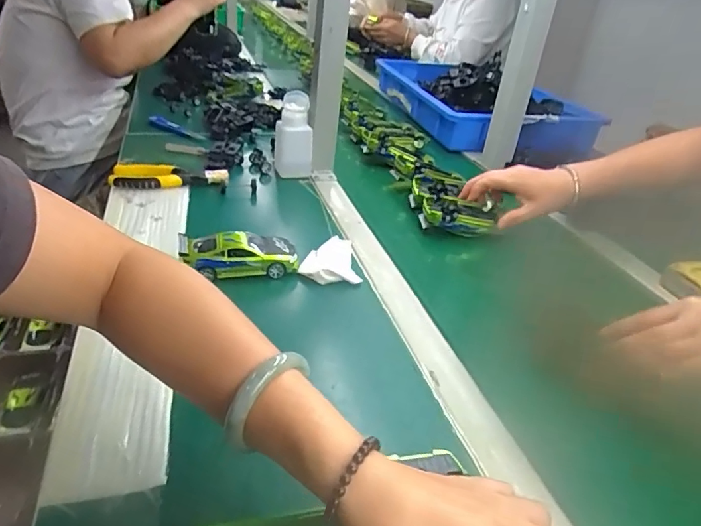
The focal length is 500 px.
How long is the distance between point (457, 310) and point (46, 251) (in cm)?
56.7

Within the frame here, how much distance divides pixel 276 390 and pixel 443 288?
501 mm

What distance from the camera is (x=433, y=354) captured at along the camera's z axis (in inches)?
19.72

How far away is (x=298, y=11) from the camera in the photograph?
8.693 feet

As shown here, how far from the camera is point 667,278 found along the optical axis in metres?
0.636

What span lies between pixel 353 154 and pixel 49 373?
25.68 inches

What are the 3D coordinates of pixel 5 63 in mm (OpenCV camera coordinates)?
(-771, -446, 1083)

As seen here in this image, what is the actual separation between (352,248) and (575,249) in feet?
0.992

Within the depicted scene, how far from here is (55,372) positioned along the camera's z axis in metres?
0.664

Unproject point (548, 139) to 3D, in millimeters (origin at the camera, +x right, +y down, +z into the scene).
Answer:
(410, -255, 1043)

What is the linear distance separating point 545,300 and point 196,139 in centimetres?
65.2

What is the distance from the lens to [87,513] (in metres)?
0.309

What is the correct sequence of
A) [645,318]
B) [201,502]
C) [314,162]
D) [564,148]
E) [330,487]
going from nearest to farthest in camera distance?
1. [330,487]
2. [201,502]
3. [645,318]
4. [314,162]
5. [564,148]

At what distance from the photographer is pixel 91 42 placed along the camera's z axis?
1041 mm

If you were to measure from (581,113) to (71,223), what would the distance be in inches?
40.52

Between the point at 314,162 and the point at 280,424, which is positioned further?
the point at 314,162

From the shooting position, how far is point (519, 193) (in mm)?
681

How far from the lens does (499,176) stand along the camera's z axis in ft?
2.228

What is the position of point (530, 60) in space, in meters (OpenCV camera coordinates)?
(0.320, -0.359, 0.894)

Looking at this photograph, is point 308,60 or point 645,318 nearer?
point 645,318

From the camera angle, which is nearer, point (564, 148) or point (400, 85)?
point (564, 148)

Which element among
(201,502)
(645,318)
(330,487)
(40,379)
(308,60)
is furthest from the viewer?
(308,60)

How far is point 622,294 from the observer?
2.164 ft
